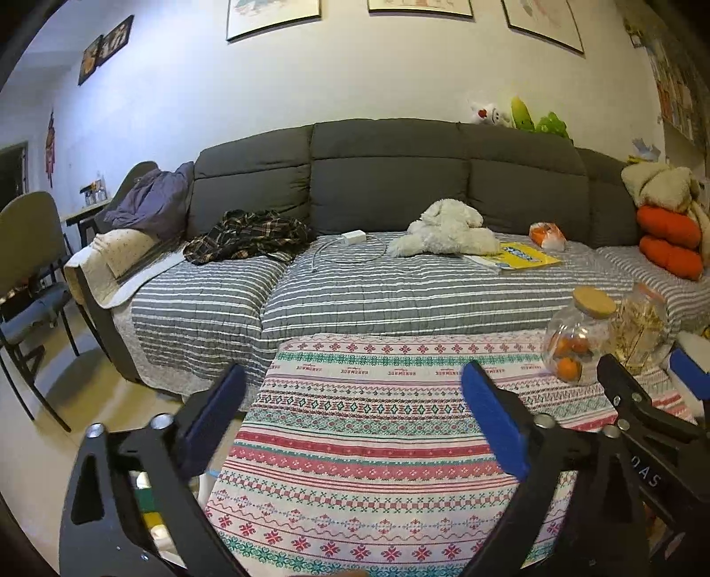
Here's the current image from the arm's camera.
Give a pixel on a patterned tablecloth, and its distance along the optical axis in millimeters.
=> x=355, y=444, 289 millimetres
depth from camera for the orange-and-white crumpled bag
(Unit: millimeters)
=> around 710 millimetres
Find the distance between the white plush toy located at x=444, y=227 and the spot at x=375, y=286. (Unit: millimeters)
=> around 257 millimetres
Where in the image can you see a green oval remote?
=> I can't answer that: there isn't a green oval remote in the photo.
